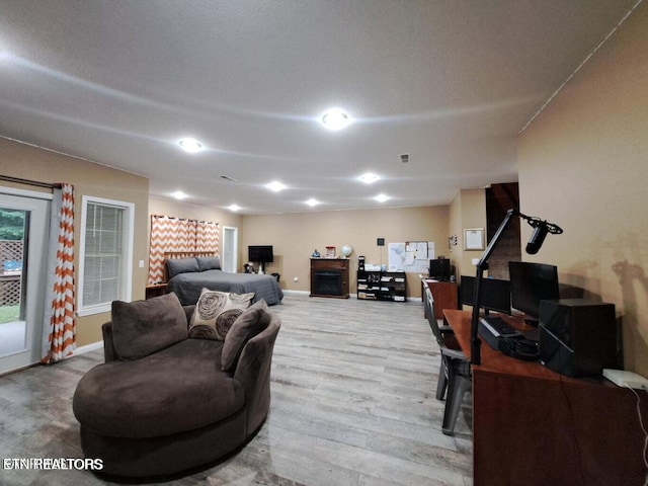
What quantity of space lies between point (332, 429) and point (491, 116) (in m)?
2.84

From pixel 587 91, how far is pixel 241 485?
3082 mm

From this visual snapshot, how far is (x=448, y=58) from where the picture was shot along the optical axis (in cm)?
144

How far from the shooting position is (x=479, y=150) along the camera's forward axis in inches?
109

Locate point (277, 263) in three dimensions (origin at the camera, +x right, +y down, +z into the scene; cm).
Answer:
(-145, 65, 772)

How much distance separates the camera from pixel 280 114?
6.80 feet

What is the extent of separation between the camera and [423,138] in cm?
250

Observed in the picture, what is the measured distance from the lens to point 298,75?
1593 millimetres

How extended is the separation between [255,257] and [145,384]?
6.24m

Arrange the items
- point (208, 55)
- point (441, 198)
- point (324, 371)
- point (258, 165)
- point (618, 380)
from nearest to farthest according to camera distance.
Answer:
point (618, 380)
point (208, 55)
point (324, 371)
point (258, 165)
point (441, 198)

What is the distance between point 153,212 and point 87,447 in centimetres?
507

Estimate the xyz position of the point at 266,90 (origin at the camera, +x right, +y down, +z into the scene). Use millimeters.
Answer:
(-411, -1094, 1762)

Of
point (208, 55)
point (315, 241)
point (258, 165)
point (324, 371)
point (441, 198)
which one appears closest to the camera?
point (208, 55)

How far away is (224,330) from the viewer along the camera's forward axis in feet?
7.30

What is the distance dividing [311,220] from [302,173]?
371 cm

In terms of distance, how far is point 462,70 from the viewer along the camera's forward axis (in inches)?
60.4

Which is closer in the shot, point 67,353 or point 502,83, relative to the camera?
point 502,83

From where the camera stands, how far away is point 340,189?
4738 millimetres

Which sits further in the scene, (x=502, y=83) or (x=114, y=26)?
(x=502, y=83)

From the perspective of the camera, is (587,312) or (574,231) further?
(574,231)

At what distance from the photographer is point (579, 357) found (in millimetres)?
1203

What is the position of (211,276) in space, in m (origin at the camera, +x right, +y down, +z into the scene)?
(-2.54, 0.76, 5.52)

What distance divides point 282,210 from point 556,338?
6610mm
